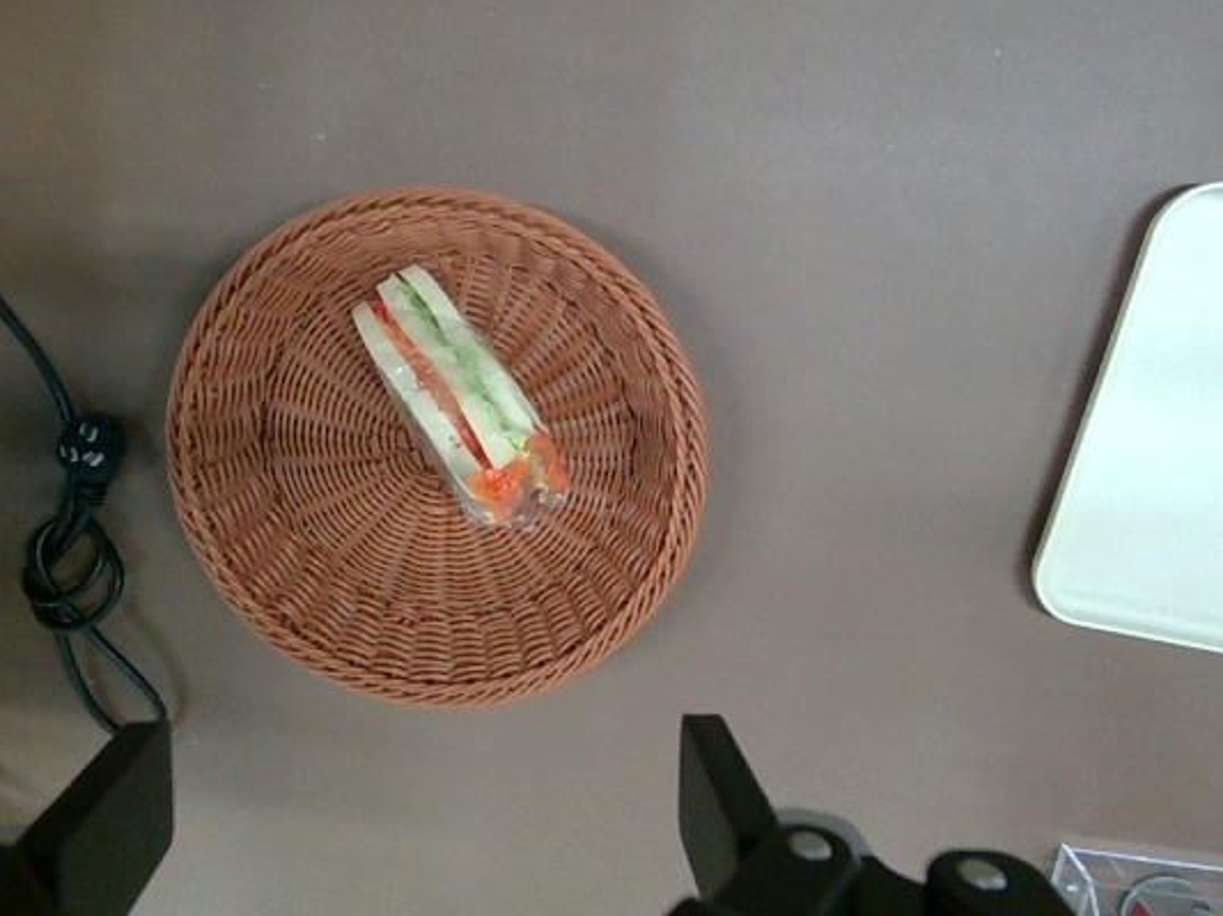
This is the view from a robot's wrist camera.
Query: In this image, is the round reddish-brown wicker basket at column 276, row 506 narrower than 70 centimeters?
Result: Yep.
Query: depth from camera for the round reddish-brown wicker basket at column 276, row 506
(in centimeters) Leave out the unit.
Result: 53.2
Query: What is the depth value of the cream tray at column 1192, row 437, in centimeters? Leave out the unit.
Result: 51.4
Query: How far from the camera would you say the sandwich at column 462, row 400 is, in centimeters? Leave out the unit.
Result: 42.1
